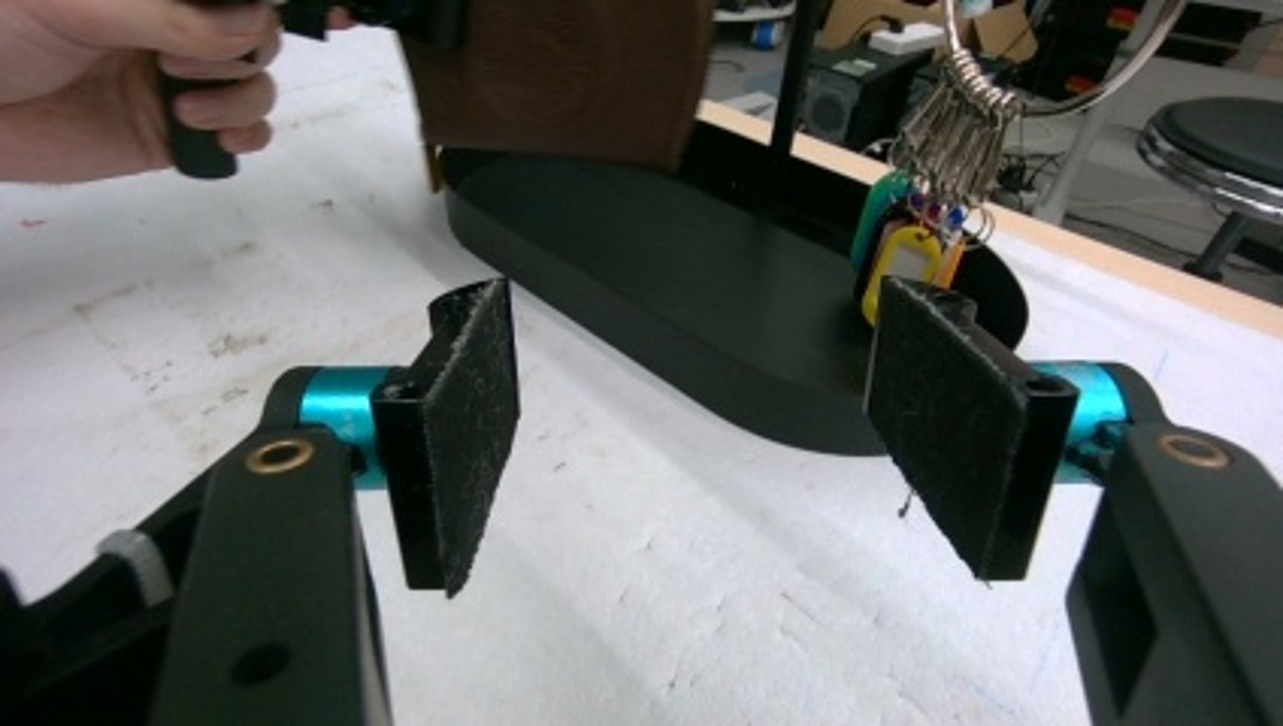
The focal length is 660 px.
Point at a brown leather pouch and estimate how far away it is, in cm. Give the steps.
Pixel: (573, 77)
Edges: (416, 84), (700, 84)
Size in the image = 700 - 416 = 284 px
Physical size ~ 10.5 cm
Depth = focal length * physical size / size in the image = 660 * 10.5 / 284 = 24.4 cm
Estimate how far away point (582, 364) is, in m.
0.264
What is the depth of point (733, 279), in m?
0.313
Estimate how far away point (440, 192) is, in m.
0.363
